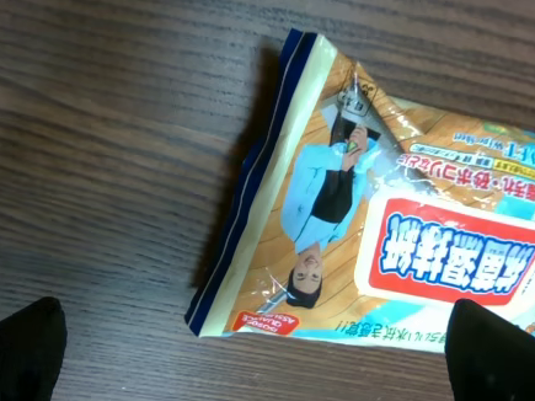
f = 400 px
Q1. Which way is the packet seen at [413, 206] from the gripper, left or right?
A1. right

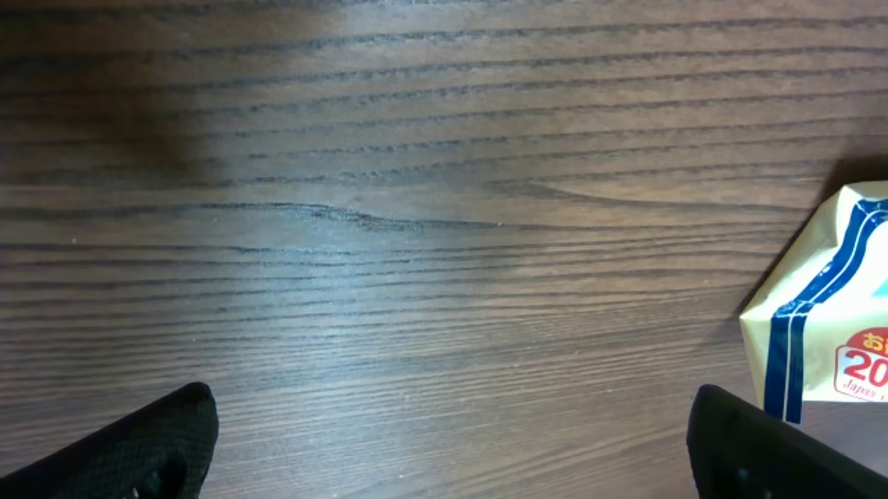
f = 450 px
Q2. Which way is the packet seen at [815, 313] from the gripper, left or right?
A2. right

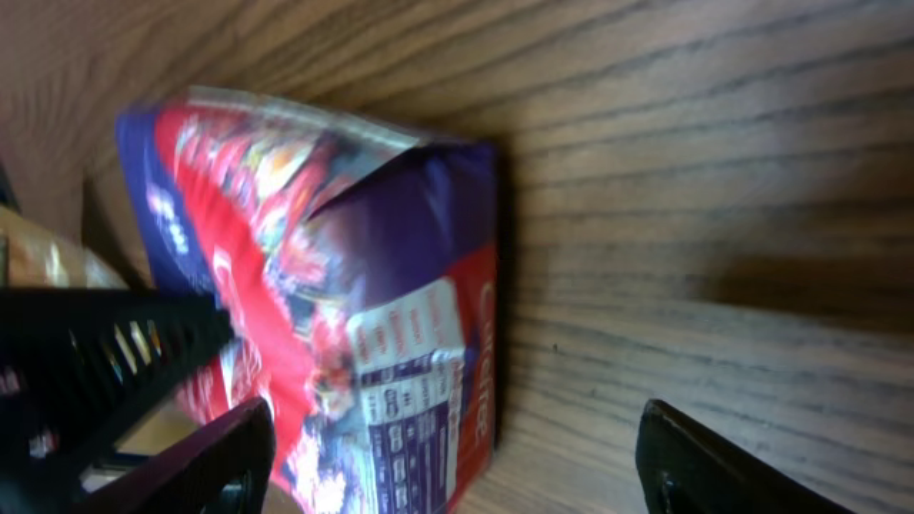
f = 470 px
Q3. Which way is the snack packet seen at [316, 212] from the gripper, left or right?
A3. left

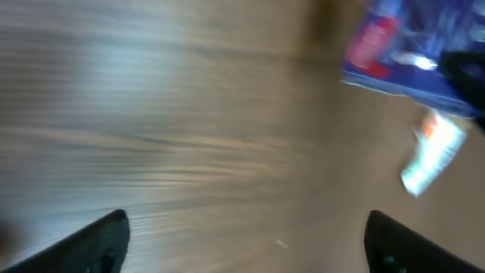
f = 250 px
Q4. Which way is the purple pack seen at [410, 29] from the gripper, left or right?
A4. right

